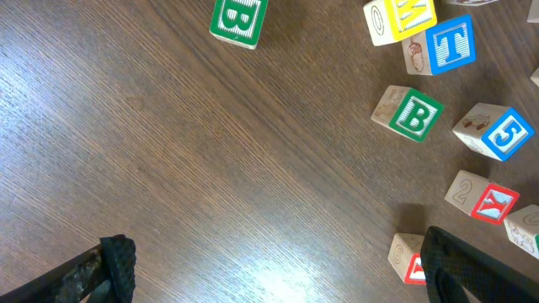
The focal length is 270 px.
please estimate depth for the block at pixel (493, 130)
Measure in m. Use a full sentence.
The block at pixel (493, 130) lies at roughly 0.197m from the camera.
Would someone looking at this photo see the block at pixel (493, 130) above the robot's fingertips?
Yes.
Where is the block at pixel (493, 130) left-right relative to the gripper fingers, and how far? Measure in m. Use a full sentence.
In the left-right direction, the block at pixel (493, 130) is displaced from the claw by 0.163m to the right.
